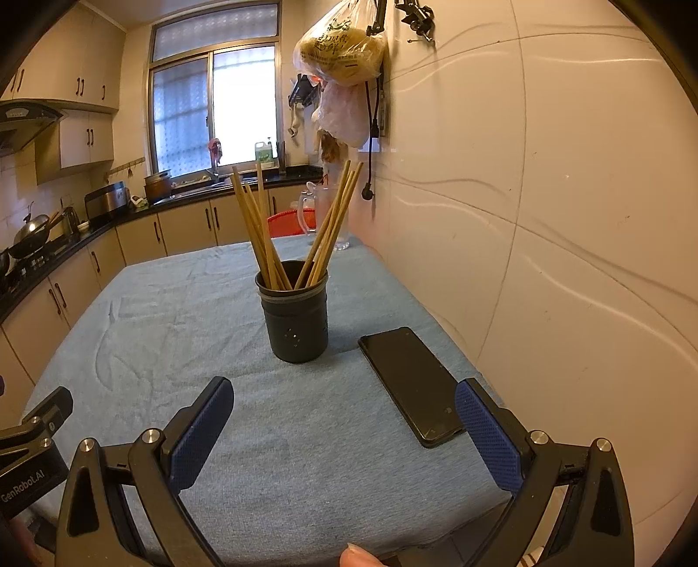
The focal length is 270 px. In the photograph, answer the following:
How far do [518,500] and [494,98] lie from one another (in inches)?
18.06

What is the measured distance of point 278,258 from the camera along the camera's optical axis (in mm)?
309

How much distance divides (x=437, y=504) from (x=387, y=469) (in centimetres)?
5.6

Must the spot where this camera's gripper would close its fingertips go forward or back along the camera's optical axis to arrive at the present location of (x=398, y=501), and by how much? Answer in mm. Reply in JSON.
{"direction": "forward", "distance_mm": 37}

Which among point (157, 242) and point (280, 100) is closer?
point (157, 242)

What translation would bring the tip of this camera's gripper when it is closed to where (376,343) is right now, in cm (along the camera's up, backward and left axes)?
(-1.5, -19.8, -4.1)

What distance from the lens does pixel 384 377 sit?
280 millimetres

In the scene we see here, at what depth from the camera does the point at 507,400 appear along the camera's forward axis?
371 millimetres

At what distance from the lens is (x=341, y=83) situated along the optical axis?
1.892 ft

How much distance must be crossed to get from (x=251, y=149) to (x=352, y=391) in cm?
217.7

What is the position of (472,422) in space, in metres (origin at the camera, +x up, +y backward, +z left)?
(-0.047, -0.088, -0.051)

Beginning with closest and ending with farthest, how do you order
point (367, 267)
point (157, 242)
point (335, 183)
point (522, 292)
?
point (522, 292) < point (367, 267) < point (335, 183) < point (157, 242)

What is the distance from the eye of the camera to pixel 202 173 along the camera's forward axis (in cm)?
178.7

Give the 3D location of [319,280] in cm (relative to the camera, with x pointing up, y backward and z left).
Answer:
(2.3, -29.0, 2.5)

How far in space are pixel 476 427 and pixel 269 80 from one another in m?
2.451

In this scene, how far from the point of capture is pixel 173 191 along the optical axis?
167.4 centimetres

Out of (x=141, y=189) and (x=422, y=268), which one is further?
(x=141, y=189)

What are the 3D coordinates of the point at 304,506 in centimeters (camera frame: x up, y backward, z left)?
(-16.2, -16.4, 3.1)

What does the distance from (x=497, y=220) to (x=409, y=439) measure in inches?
13.27

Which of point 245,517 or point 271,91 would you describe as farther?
point 271,91

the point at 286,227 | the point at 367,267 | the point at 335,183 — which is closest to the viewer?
the point at 367,267

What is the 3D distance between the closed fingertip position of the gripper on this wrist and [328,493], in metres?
0.128

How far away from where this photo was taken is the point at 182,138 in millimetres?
1617

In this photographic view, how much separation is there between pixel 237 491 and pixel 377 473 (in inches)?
4.76

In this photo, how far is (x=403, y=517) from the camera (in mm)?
153

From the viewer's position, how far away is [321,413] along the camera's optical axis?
0.249 m

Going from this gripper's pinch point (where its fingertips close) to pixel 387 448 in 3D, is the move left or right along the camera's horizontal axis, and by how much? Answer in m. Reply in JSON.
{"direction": "right", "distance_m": 0.039}
